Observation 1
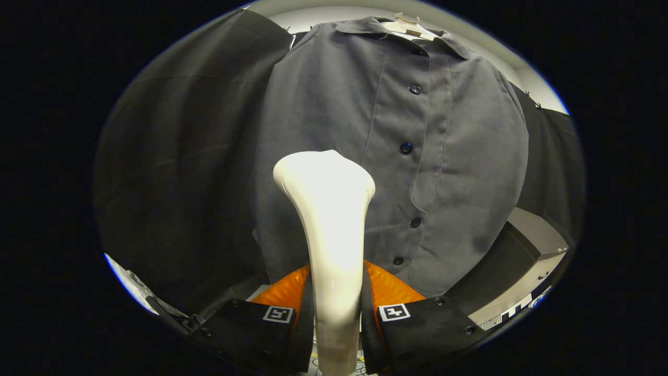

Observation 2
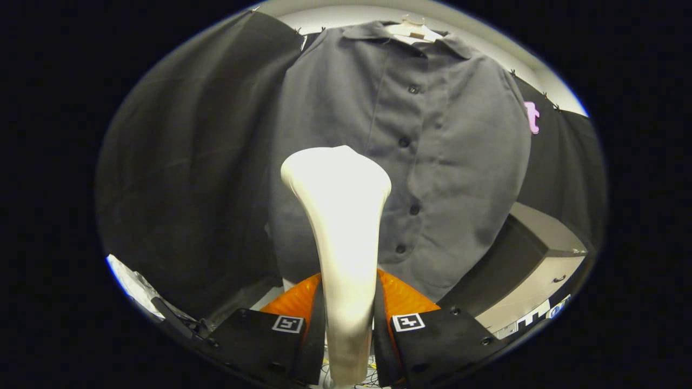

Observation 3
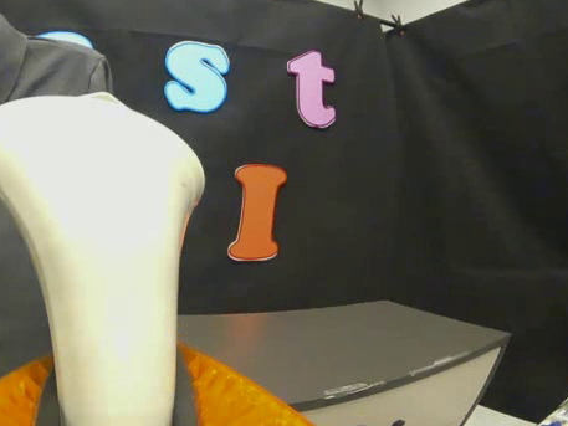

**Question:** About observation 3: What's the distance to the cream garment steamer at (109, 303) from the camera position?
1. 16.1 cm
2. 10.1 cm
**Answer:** 2

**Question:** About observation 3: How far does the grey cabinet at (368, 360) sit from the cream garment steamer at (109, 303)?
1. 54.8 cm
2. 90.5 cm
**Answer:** 1

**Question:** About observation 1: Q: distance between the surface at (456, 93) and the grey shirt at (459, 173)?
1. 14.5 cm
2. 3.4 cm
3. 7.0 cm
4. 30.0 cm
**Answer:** 1

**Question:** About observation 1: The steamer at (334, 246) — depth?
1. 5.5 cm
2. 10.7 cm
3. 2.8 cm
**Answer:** 2

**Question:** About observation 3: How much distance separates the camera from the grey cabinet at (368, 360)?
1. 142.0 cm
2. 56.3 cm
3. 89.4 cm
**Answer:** 2

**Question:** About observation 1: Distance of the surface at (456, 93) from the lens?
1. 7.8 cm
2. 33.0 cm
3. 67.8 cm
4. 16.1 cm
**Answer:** 4

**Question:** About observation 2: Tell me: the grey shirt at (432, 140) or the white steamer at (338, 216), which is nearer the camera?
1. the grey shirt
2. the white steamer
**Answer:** 2

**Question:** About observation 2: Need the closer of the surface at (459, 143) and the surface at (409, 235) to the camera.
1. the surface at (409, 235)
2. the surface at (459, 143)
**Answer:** 2

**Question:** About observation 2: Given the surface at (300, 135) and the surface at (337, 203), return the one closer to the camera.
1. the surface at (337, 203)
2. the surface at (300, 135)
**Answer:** 1

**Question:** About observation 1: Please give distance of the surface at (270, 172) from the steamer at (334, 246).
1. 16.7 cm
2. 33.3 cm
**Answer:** 1

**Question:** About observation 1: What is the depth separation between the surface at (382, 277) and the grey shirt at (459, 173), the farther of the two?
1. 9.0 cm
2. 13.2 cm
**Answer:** 1

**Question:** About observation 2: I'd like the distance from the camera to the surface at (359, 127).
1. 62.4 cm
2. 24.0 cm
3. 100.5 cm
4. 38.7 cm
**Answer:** 2

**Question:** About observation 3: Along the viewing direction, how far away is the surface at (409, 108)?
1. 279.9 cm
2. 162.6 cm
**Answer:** 2

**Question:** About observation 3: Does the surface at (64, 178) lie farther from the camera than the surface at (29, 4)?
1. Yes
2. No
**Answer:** 2

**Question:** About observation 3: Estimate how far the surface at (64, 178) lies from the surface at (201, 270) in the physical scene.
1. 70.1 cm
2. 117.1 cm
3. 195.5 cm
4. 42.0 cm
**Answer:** 2

